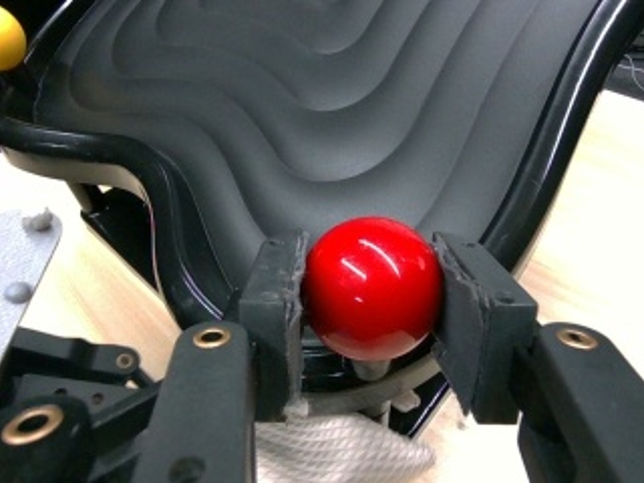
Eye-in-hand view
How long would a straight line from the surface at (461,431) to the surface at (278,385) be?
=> 16.4 cm.
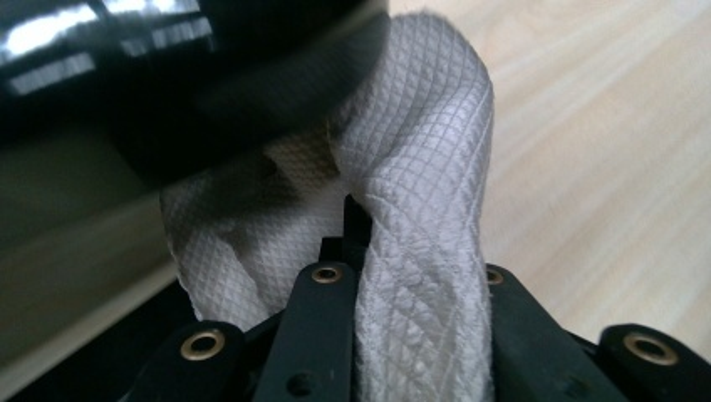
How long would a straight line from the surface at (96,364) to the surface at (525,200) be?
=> 17.8 cm.
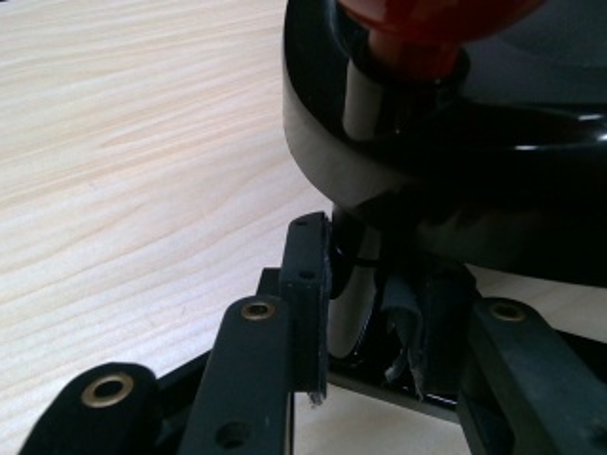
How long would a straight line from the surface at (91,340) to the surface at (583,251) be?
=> 15.7 cm.
